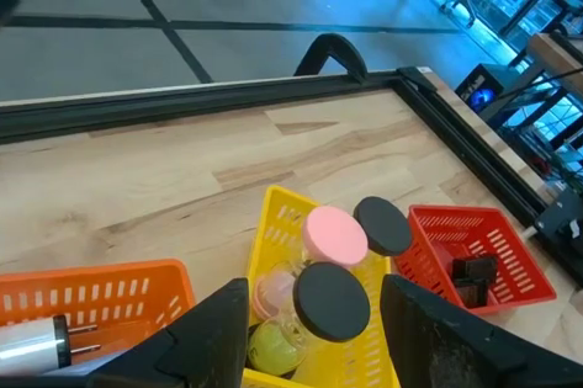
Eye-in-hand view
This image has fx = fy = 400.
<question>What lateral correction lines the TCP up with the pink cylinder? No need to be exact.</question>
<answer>2 cm to the right</answer>
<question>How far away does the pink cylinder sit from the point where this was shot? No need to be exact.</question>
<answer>25 cm</answer>
